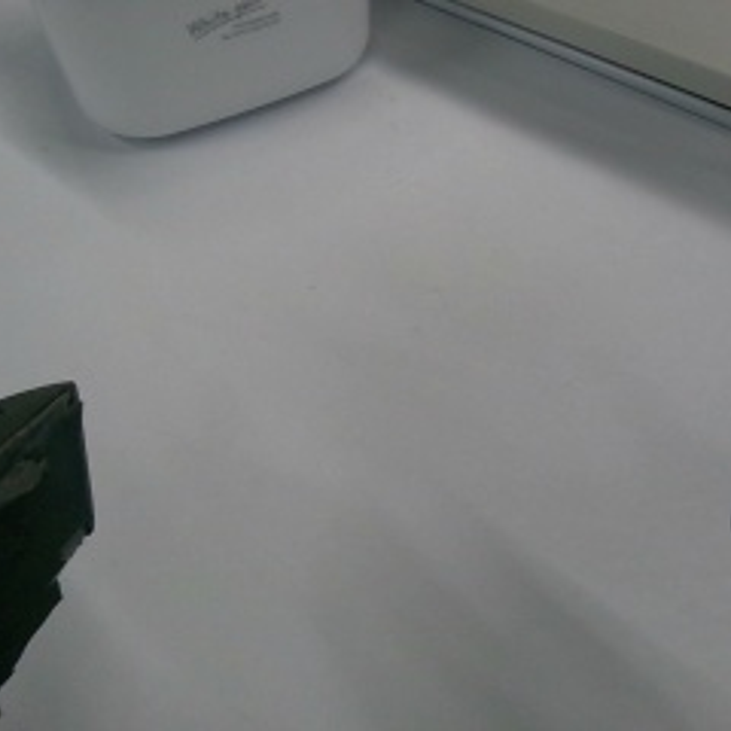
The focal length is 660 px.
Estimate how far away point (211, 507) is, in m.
0.15
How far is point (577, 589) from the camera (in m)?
0.13
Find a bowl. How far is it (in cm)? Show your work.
Position in the image: (202, 62)
Edge pixels: (62, 68), (351, 68)
Size in the image = 351 − 62 = 289 px
Real size ≈ 9.5 cm
Distance from the camera = focal length × real size / size in the image = 660 × 9.5 / 289 = 21.7 cm
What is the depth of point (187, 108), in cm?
21.2
